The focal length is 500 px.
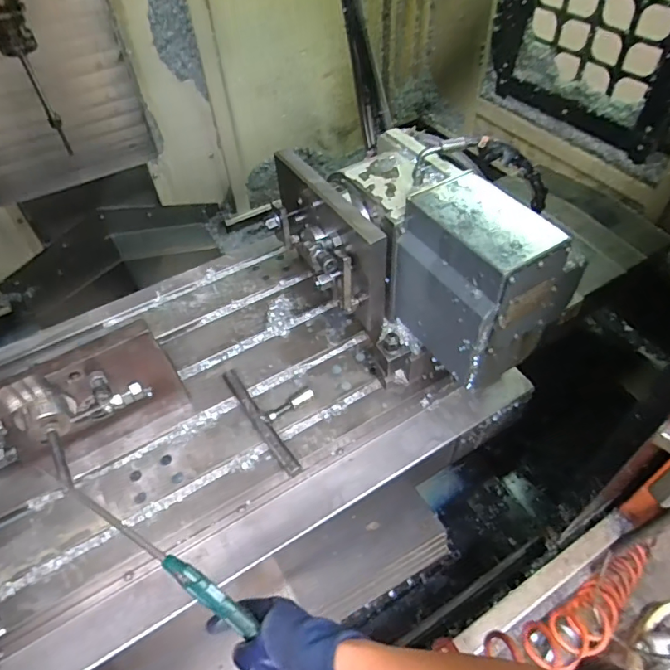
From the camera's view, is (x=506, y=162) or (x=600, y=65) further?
(x=600, y=65)

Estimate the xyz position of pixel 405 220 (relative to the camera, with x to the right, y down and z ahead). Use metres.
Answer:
(0.101, -0.164, 0.709)

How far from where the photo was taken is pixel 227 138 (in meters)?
1.529

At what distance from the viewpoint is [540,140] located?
4.701 feet

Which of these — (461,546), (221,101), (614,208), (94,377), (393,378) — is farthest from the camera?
(221,101)

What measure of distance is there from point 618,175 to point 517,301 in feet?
2.934

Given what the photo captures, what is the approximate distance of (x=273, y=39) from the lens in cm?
144.6

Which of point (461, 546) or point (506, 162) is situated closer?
point (506, 162)

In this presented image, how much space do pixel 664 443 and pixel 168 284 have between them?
0.918 m

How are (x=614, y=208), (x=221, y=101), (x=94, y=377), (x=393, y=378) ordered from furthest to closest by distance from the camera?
(x=221, y=101) > (x=614, y=208) > (x=393, y=378) > (x=94, y=377)

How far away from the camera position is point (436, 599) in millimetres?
1008

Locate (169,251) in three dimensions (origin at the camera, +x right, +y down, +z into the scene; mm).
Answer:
(-544, -274, 1630)

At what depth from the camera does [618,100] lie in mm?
1220

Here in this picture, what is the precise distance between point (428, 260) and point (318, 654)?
48.2 cm

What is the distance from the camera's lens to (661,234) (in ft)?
3.625

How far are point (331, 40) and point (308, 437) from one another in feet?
4.278

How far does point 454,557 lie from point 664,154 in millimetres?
1086

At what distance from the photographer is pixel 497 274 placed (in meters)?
0.595

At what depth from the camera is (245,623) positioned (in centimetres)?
48.7

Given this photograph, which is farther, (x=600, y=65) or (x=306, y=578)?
(x=600, y=65)

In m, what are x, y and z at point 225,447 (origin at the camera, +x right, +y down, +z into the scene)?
(-0.181, 0.185, 0.819)

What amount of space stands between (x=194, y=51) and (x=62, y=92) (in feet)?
1.189

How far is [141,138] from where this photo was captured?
1.304 meters
